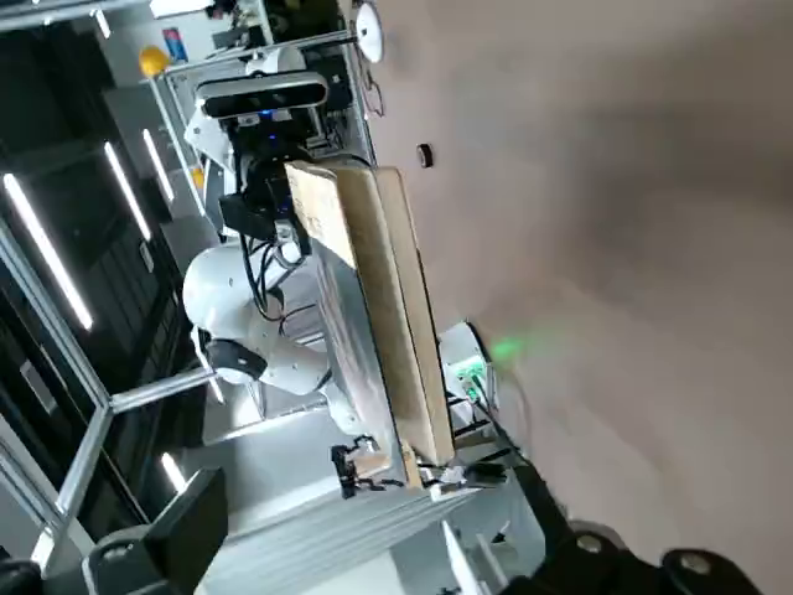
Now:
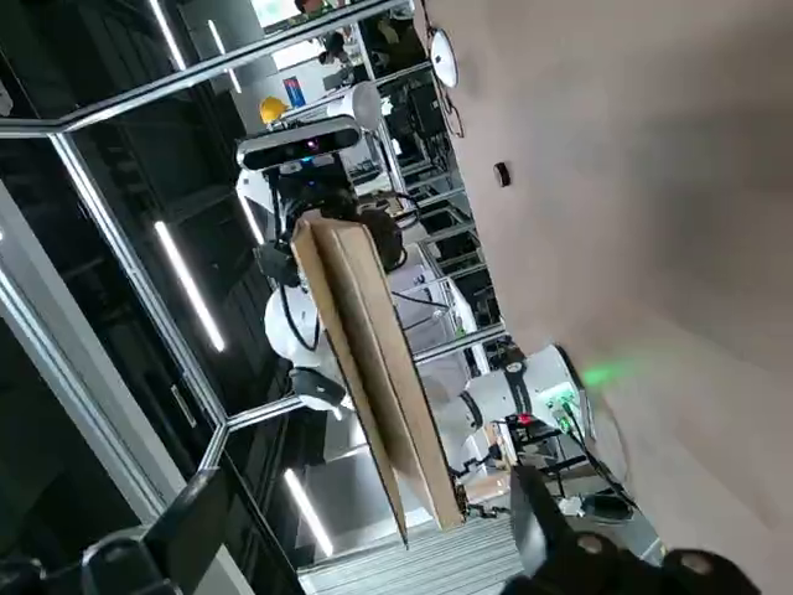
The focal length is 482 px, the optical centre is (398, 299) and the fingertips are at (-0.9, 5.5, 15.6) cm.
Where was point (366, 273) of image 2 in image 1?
[394, 215]
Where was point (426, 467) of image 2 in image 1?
[430, 409]
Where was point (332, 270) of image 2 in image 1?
[355, 212]
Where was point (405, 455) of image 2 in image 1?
[410, 401]
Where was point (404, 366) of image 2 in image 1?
[421, 311]
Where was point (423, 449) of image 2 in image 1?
[429, 393]
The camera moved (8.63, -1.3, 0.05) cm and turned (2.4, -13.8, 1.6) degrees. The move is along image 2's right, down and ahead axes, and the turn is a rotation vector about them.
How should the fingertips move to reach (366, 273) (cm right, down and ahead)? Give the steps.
In image 1: (394, 215)
Lens distortion: small
Without the rotation = (394, 215) rotated by (-2.4, 13.8, -1.6) degrees = (510, 232)
Parallax in x = 510 − 366 = 144 px
Pixels from centre = 510 − 398 = 112 px
Depth = (focal length × move right − pixels from centre × move ahead) ÷ parallax = (482 × 8.63 − 112 × 0.05) ÷ 144 = (4159.66 − 5.6) ÷ 144 = 4154.06 ÷ 144 = 28.8 cm
Right of the camera = (x − centre x) × depth ÷ focal length = (366 − 398) × 28.8 ÷ 482 = -1.9 cm
Down from the camera = (y − centre y) × depth ÷ focal length = (273 − 299) × 28.8 ÷ 482 = -1.6 cm
Offset = (right, down, depth) − fingertips = (-1.9, -1.6, 28.8) − (-0.9, 5.5, 15.6) = (-1.0, -7.1, 13.2) cm
If I closed now, would that point be between the fingertips? no
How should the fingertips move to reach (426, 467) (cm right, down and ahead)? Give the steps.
In image 1: (430, 409)
Lens distortion: small
Without the rotation = (430, 409) rotated by (-2.4, 13.8, -1.6) degrees = (556, 434)
Parallax in x = 556 − 426 = 130 px
Pixels from centre = 556 − 398 = 158 px
Depth = (focal length × move right − pixels from centre × move ahead) ÷ parallax = (482 × 8.63 − 158 × 0.05) ÷ 130 = (4159.66 − 7.9) ÷ 130 = 4151.76 ÷ 130 = 31.9 cm
Right of the camera = (x − centre x) × depth ÷ focal length = (426 − 398) × 31.9 ÷ 482 = 1.9 cm
Down from the camera = (y − centre y) × depth ÷ focal length = (467 − 299) × 31.9 ÷ 482 = 11.1 cm
Offset = (right, down, depth) − fingertips = (1.9, 11.1, 31.9) − (-0.9, 5.5, 15.6) = (2.8, 5.6, 16.3) cm
If I closed now, would that point be between the fingertips? no
